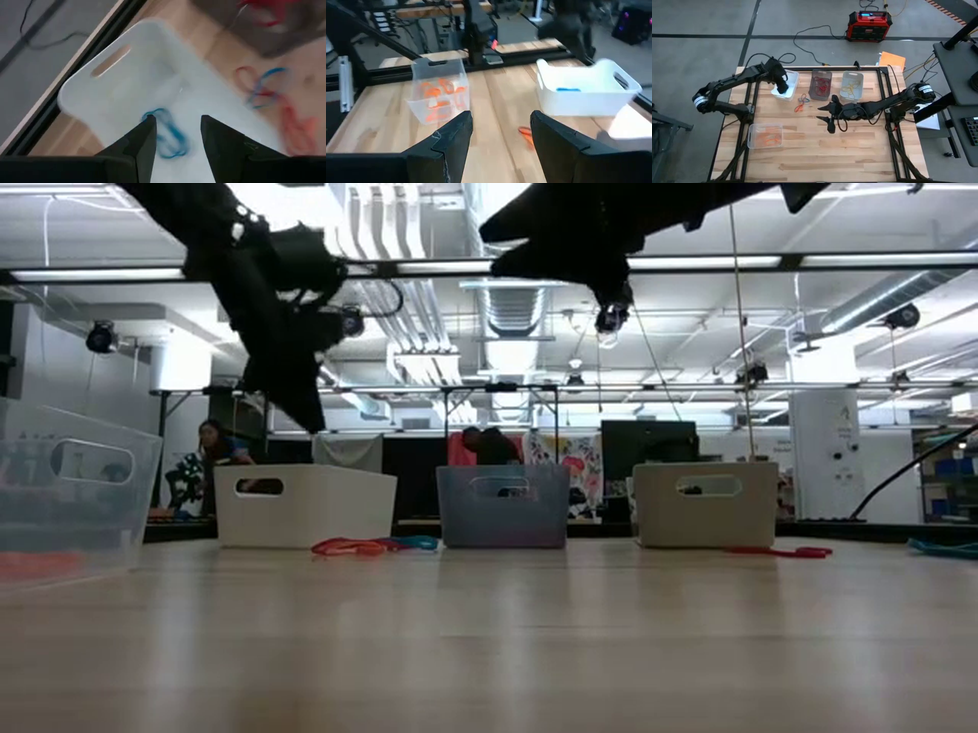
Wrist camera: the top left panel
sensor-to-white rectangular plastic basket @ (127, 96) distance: 244 millimeters
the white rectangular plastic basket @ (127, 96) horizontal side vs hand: left
